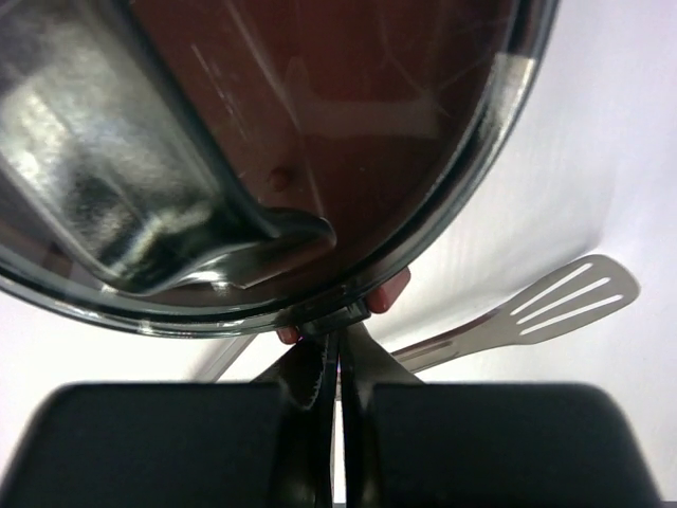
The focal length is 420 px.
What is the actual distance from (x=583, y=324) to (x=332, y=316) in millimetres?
176

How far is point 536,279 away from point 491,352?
50mm

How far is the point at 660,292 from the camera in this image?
8.43 inches

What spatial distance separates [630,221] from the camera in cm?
19.7

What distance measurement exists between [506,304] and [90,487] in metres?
0.217

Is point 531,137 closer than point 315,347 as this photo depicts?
No

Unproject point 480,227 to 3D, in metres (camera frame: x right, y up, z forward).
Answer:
(0.067, 0.015, 0.201)

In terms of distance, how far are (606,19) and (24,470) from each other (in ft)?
0.695

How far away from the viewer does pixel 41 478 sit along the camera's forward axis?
0.029 meters

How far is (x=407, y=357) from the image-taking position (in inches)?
9.24

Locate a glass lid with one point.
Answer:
[317, 127]

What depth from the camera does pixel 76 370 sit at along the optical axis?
0.250 meters

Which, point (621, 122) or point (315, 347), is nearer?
point (315, 347)

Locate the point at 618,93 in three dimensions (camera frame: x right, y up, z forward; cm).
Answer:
(11.6, 6.9, 17.2)

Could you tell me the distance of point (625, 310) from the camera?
0.720 ft

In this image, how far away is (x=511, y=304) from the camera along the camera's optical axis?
22.0 centimetres

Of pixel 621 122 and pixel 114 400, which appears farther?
pixel 621 122

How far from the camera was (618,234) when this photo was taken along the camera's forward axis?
20.0 cm
